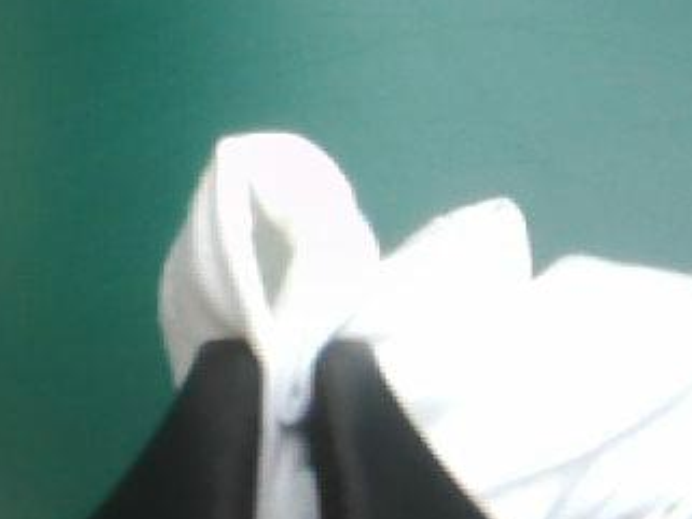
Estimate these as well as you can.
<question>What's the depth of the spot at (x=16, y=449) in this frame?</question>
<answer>about 34.0 centimeters</answer>
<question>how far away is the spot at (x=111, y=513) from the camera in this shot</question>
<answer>about 8.4 centimeters</answer>
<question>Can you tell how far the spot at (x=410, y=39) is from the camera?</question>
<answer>about 38.5 centimeters</answer>
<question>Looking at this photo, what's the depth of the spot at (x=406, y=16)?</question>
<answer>about 38.8 centimeters</answer>
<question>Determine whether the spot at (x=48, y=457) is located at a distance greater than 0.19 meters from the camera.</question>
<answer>yes</answer>
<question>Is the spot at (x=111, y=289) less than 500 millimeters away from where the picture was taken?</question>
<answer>yes</answer>
